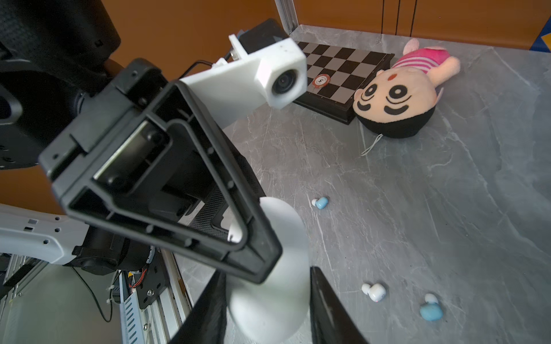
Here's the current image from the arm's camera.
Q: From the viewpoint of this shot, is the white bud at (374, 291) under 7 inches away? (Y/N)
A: N
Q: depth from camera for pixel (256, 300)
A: 3.3 inches
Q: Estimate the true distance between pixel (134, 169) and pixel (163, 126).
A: 0.9 inches
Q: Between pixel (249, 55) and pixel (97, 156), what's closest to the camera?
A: pixel (97, 156)
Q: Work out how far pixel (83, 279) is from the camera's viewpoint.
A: 19.5 inches
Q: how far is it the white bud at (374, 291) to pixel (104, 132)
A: 12.2 inches
